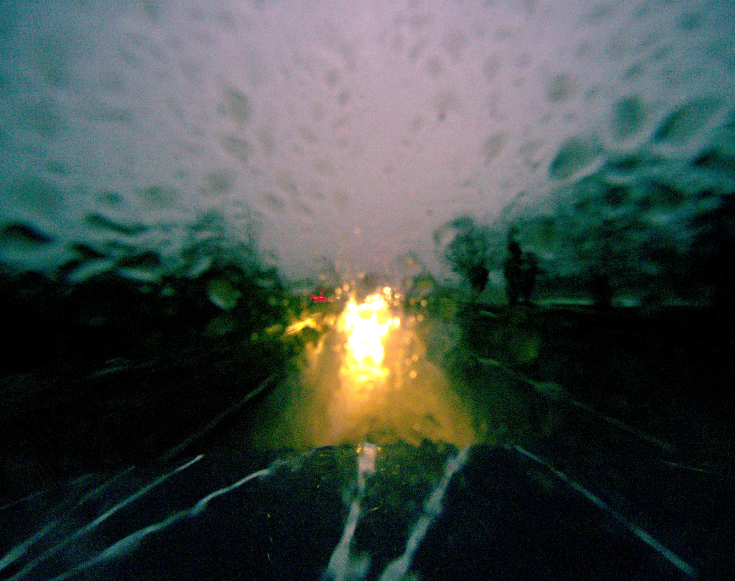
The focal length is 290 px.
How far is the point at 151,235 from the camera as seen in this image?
2628 cm

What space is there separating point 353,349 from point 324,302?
57314mm

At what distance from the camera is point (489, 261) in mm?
38566

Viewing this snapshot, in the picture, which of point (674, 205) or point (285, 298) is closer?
point (674, 205)

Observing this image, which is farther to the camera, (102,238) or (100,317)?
(102,238)

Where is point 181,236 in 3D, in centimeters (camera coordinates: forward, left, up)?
(3069, 1959, 556)

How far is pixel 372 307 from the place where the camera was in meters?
21.9

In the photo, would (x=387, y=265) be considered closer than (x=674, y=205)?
No

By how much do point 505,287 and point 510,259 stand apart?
4099 millimetres

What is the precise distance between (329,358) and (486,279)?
3783 cm

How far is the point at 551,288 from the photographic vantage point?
34388 mm

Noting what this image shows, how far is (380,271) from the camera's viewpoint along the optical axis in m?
51.5

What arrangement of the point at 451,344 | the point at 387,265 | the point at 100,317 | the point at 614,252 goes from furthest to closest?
1. the point at 387,265
2. the point at 100,317
3. the point at 614,252
4. the point at 451,344

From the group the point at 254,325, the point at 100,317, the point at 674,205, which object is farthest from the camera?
the point at 254,325

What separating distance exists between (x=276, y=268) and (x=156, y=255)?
24.1 metres

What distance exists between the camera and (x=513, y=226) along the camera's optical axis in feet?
122

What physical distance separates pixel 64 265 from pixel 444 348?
34887mm

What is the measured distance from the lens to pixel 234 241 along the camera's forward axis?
1167 centimetres

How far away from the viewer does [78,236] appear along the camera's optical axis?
22.7 meters

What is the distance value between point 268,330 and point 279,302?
23.4ft

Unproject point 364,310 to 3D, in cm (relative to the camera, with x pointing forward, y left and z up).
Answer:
(2169, 28, -151)

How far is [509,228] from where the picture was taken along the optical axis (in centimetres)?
3740

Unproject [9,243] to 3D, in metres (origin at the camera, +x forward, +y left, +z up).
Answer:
(18.60, 22.72, 2.94)
